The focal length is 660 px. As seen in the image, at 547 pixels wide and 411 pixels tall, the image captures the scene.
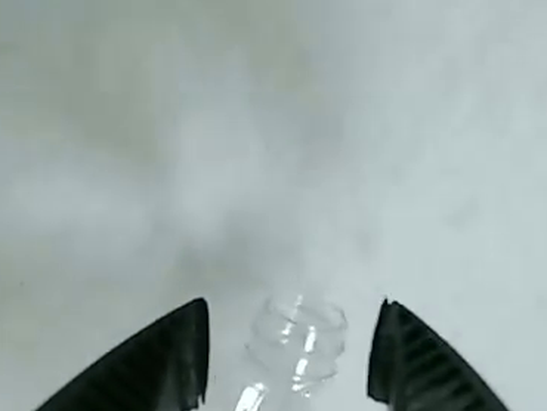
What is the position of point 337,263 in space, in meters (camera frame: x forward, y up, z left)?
(0.149, -0.013, -0.014)

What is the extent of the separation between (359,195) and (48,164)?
0.066 metres

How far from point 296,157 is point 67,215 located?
5.0cm

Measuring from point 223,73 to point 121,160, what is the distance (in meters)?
0.028

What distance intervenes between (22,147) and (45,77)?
0.049 feet

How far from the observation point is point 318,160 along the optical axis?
0.144m

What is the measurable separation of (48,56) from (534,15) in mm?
99

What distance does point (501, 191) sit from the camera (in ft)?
0.492

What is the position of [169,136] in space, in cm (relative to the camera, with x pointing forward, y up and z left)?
(14.0, 1.4, 2.2)

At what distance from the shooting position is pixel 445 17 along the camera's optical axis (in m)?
0.141

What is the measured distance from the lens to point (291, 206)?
14.6cm

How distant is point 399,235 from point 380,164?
0.017 meters

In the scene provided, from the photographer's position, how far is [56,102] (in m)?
0.136

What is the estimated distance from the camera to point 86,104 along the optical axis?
0.136m

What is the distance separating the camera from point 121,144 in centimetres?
13.9

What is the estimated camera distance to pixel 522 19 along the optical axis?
143 millimetres

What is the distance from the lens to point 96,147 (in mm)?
138

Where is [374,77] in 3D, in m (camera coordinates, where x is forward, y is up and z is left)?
(0.142, 0.026, -0.021)
